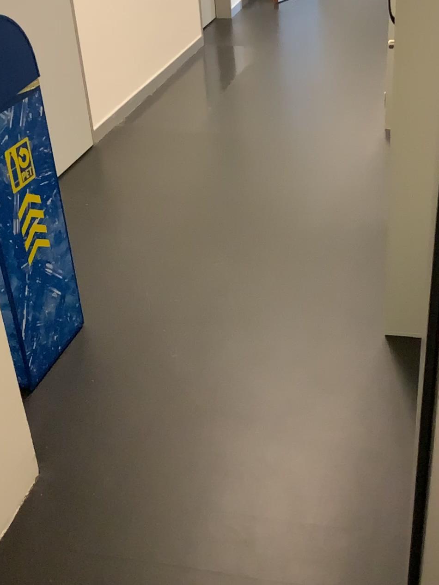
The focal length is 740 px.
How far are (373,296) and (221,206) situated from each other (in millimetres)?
1018

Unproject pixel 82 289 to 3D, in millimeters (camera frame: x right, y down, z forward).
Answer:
(-519, -13, 2836)

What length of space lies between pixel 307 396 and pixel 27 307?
2.91 ft

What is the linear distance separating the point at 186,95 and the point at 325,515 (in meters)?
3.54

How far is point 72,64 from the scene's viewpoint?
3.73 metres

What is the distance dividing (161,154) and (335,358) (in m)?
1.98

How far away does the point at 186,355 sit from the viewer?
8.01 ft

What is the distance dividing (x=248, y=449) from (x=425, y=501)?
1092 mm

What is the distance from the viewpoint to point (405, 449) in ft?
6.57

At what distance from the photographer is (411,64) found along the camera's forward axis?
2.14 metres

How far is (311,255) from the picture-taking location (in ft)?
9.57

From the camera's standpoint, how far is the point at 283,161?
3.75 metres

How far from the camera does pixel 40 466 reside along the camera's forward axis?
6.73ft

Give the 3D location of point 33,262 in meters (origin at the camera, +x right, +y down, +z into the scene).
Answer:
(-0.57, -0.10, 2.28)

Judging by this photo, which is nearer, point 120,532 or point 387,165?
point 120,532

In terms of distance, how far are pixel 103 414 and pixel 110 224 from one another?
1.26m

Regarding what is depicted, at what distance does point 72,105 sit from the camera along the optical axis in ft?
12.5

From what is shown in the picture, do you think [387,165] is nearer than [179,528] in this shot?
No

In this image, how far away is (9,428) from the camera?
6.10ft

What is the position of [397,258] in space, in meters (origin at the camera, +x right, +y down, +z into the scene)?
(0.58, -0.11, 2.38)
